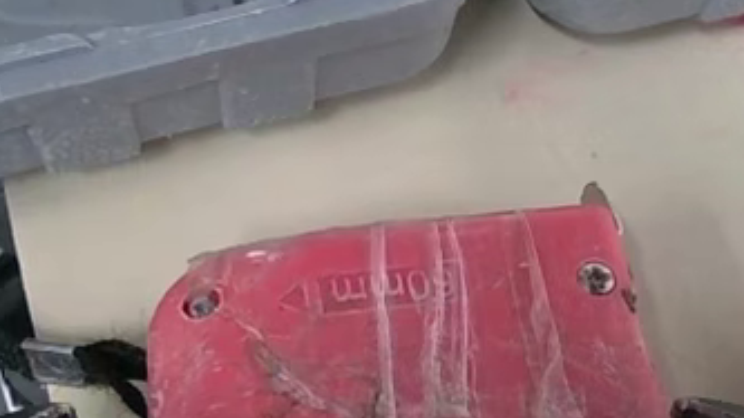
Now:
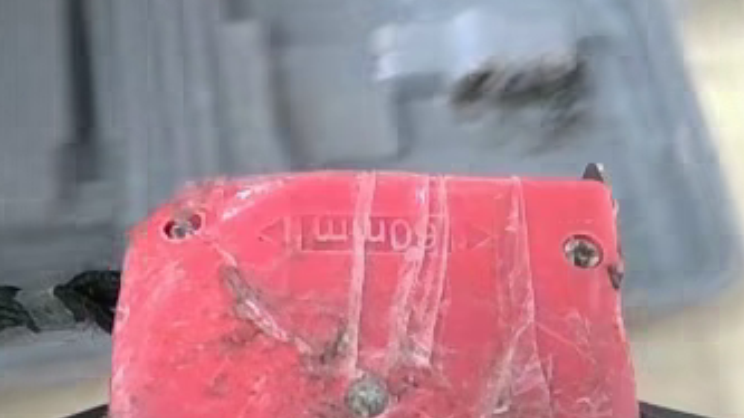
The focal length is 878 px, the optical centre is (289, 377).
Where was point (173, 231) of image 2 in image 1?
moved
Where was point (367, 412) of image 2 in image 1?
moved
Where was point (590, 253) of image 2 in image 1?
moved
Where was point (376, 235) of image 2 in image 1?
moved
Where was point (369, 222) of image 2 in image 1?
moved
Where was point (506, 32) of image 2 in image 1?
out of view
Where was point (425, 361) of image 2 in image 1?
moved
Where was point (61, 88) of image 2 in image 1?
out of view
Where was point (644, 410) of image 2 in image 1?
on the gripper
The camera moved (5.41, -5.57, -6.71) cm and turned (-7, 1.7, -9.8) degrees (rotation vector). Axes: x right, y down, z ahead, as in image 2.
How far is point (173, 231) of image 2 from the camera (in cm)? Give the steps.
Match in image 1: it moved, so can't triangulate
Estimated depth ≈ 9.9 cm
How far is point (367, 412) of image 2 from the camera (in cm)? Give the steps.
Match in image 1: it moved, so can't triangulate
Estimated depth ≈ 8.7 cm
